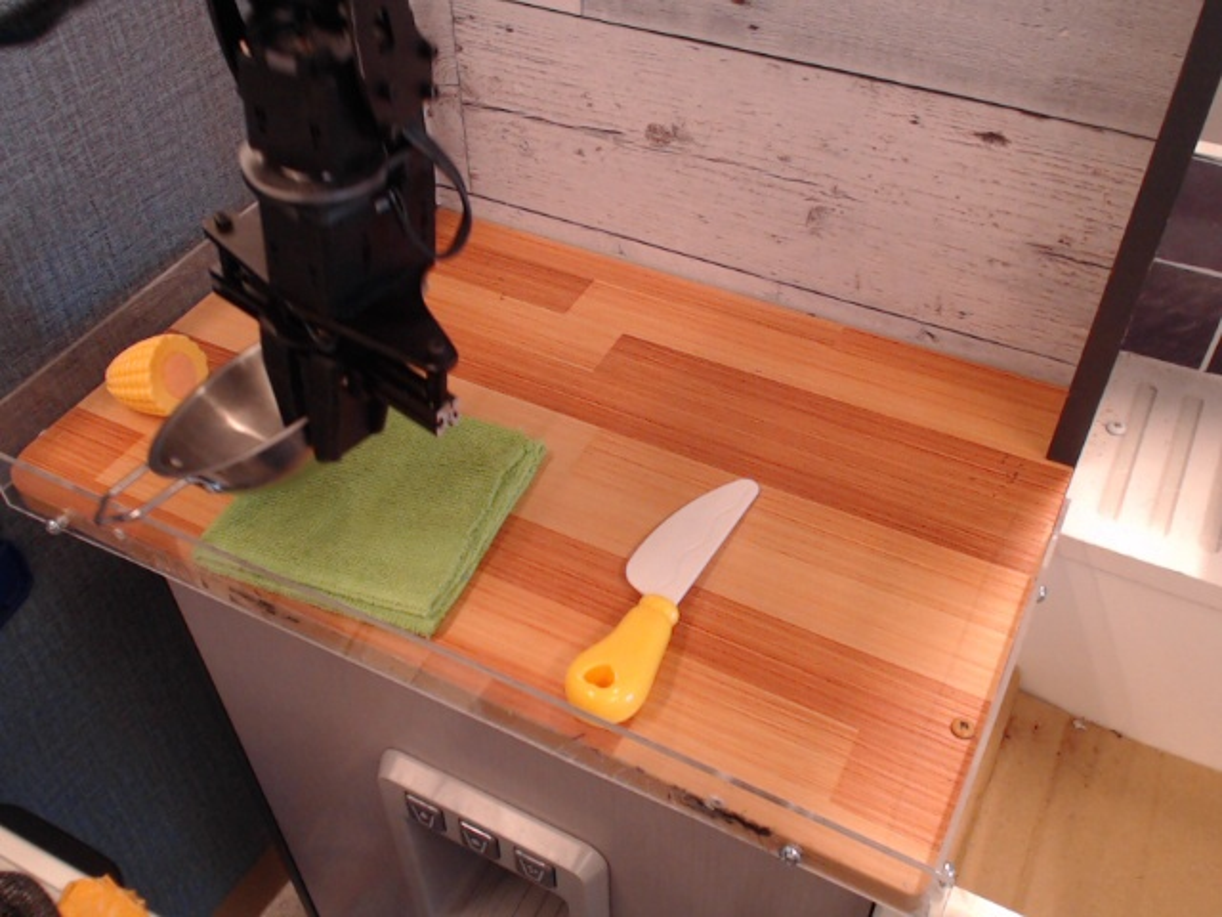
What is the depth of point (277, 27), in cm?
30.1
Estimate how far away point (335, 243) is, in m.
0.327
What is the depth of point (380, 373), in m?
0.356
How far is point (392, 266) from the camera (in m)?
0.354
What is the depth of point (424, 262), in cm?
36.7
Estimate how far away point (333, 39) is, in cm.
30.0
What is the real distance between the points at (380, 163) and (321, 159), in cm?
2.0
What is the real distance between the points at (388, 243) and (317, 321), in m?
0.031
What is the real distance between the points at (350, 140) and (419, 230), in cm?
4.9
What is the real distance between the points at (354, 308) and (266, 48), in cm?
8.1
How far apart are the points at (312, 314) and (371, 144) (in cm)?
5.5
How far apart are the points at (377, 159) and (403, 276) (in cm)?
4.6
